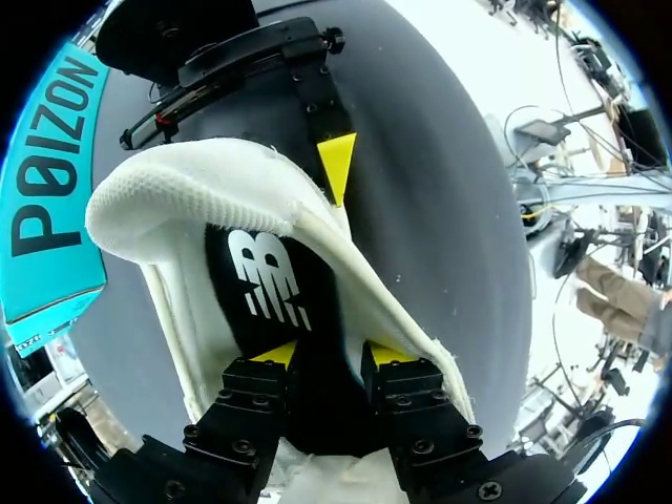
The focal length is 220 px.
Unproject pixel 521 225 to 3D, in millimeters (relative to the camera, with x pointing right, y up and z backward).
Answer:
(166, 29, -147)

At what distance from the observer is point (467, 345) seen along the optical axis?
0.515 feet

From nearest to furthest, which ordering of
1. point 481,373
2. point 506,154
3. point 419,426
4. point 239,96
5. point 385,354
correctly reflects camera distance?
point 419,426 < point 385,354 < point 239,96 < point 481,373 < point 506,154

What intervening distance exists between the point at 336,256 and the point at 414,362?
58mm

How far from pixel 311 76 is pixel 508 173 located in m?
0.17

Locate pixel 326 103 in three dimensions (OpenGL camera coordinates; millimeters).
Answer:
(-5, 76, -90)

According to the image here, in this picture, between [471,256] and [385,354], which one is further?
[471,256]

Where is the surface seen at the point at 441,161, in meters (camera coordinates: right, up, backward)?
(0.077, 0.071, -0.138)

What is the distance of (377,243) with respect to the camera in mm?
143

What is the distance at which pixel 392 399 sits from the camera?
0.219 ft

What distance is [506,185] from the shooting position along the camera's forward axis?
0.466 ft

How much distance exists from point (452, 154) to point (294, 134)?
11.6cm

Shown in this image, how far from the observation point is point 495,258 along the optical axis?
14.9 cm

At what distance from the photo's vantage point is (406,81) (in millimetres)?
129

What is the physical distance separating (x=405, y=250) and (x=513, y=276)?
0.377 ft

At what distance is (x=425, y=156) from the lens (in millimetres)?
138

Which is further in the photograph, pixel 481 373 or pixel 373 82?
pixel 481 373

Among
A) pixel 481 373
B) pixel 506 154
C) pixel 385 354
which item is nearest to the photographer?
pixel 385 354

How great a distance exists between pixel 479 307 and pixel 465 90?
192 mm

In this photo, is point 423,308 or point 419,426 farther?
point 423,308

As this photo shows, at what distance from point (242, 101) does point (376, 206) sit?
13.1 centimetres

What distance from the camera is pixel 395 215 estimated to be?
14.2 centimetres

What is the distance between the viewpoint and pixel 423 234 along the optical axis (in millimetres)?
144
